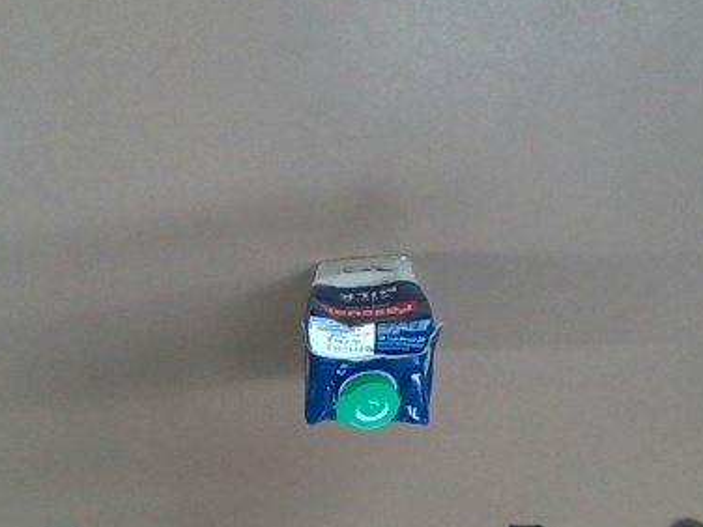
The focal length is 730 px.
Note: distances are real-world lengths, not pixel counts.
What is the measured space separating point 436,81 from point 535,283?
178 mm

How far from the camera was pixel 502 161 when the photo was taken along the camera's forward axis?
0.56 metres

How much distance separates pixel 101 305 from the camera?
1.976ft

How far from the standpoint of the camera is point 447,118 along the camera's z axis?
55.9 centimetres

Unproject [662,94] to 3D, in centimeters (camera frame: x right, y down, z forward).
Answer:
(23.5, -12.8, 54.8)

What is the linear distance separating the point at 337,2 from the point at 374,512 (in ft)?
1.40

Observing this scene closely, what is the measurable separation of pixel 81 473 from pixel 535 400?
0.40 metres

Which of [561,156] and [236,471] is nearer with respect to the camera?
[561,156]

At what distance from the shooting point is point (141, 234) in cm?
58.8

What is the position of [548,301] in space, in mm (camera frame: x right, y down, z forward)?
(159, 31, 586)

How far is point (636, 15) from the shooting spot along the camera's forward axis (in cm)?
53.7

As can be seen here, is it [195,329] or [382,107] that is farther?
[195,329]

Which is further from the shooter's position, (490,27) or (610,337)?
(610,337)

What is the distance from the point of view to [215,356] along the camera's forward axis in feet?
2.00

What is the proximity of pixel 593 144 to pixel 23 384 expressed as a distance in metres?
0.51

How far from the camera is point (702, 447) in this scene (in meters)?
0.61

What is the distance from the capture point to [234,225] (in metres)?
0.58
